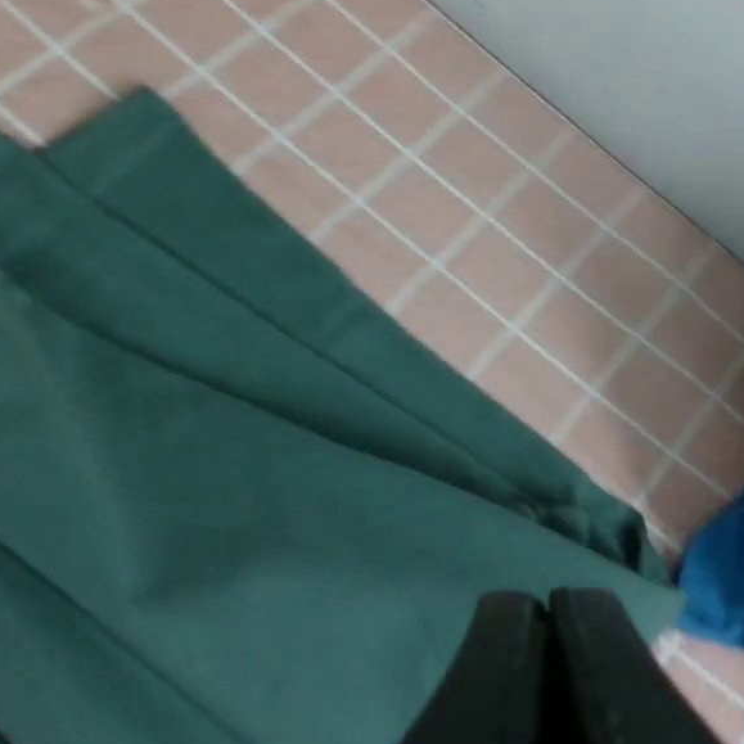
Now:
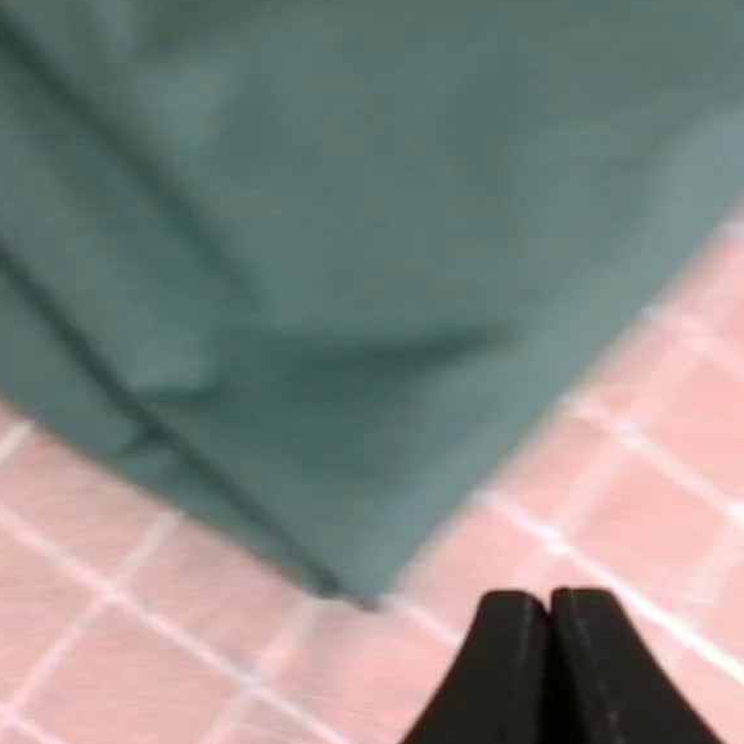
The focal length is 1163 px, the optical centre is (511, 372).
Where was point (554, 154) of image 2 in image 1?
hidden
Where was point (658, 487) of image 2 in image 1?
out of view
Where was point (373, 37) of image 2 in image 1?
[327, 591]
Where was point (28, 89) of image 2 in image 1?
[52, 625]
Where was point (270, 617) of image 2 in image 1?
out of view
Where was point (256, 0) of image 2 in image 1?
[240, 560]
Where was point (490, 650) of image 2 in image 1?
on the gripper
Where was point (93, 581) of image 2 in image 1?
out of view
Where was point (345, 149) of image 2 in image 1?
[298, 687]
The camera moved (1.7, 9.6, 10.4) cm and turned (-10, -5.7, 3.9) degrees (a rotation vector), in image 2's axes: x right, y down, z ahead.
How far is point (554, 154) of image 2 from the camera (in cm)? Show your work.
Same point in image 1: hidden, so can't triangulate
Depth ≈ 31.2 cm
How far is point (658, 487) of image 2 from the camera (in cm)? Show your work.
Same point in image 1: out of view, so can't triangulate
Depth ≈ 35.2 cm
